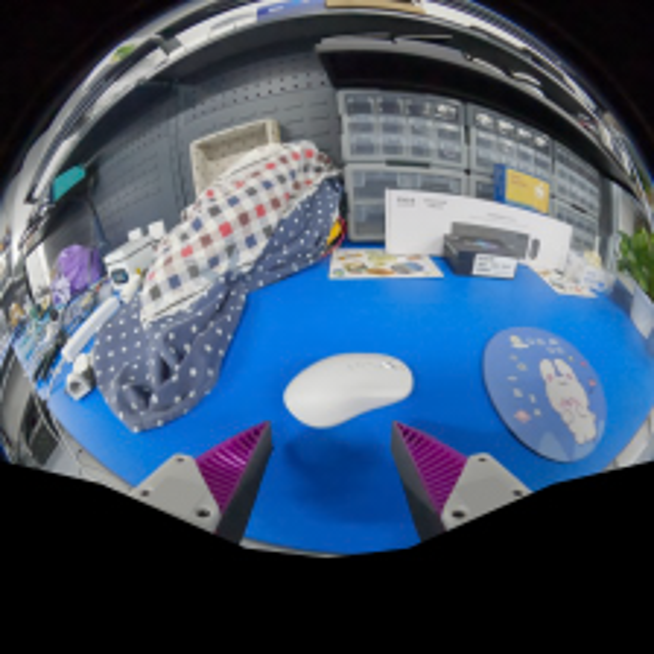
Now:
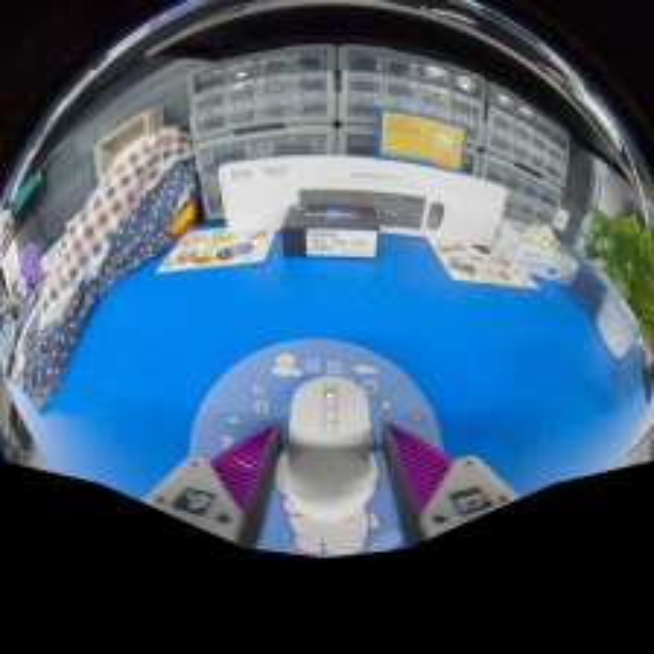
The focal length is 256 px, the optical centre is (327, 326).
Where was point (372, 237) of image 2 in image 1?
[513, 263]
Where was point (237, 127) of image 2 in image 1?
[389, 157]
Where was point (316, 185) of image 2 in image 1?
[465, 220]
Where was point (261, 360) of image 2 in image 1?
[501, 340]
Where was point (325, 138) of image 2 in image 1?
[460, 182]
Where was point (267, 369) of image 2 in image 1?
[508, 345]
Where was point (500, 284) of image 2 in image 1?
[579, 296]
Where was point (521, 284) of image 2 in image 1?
[588, 295]
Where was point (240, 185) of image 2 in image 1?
[405, 210]
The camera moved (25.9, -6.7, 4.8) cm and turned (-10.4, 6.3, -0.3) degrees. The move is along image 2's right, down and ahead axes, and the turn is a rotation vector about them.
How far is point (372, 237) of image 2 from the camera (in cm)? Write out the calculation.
In image 1: (513, 263)
Lens distortion: too large to triangulate
Estimated depth ≈ 35.3 cm
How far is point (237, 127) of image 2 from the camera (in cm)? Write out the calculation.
In image 1: (389, 157)
Lens distortion: too large to triangulate
Estimated depth ≈ 34.4 cm
